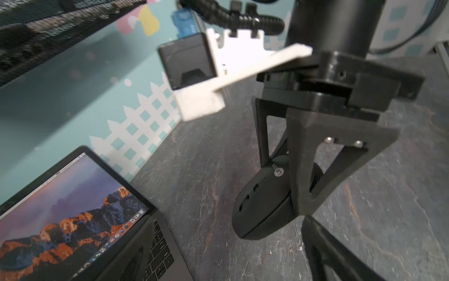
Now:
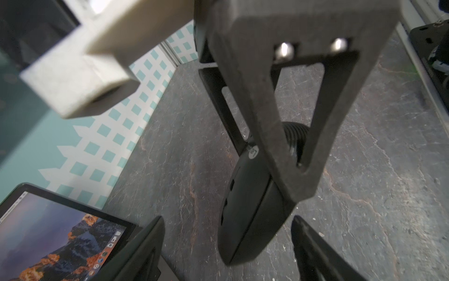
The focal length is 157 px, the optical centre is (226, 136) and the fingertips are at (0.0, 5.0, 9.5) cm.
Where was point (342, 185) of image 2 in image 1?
[371, 232]
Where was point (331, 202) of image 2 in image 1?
[357, 245]
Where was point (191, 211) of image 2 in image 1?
[210, 211]
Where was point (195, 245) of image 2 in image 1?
[210, 245]
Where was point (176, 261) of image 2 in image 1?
[189, 255]
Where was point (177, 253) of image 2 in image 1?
[191, 247]
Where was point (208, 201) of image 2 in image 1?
[229, 207]
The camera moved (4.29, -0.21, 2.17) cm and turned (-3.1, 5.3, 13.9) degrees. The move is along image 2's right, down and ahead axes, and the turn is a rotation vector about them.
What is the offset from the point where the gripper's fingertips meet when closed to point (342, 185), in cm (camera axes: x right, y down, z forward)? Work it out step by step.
In image 1: (371, 232)
Lens distortion: small
Without the rotation = (371, 232) rotated by (3.1, -5.3, -13.9) degrees = (359, 182)
Shift in x = 359 - 342 = 17 px
Pixels from centre = 359 - 226 = 133 px
Depth = (focal length · move right - pixels from centre · move ahead) / shift = (157 · 4.29 - 133 · 2.17) / 17 = (673.53 - 288.61) / 17 = 384.92 / 17 = 22.6 cm
Right of the camera ≈ 16.6 cm
Down from the camera ≈ 6.7 cm
Offset = (right, down, depth) - fingertips = (16.6, 6.7, 22.6) - (0.0, 5.0, 9.5) = (16.6, 1.7, 13.1) cm
Would closing now pinch that exact spot? no
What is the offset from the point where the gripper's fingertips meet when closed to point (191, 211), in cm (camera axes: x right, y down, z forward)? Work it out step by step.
In image 1: (210, 211)
Lens distortion: small
Without the rotation = (210, 211) rotated by (3.1, -5.3, -13.9) degrees = (213, 205)
Shift in x = 213 - 191 = 22 px
Pixels from centre = 213 - 226 = -13 px
Depth = (focal length · move right - pixels from centre · move ahead) / shift = (157 · 4.29 - (-13) · 2.17) / 22 = (673.53 - (-28.21)) / 22 = 701.74 / 22 = 31.9 cm
Right of the camera ≈ -7.2 cm
Down from the camera ≈ 14.2 cm
Offset = (right, down, depth) - fingertips = (-7.2, 14.2, 31.9) - (0.0, 5.0, 9.5) = (-7.2, 9.2, 22.4) cm
Would closing now pinch that exact spot? no
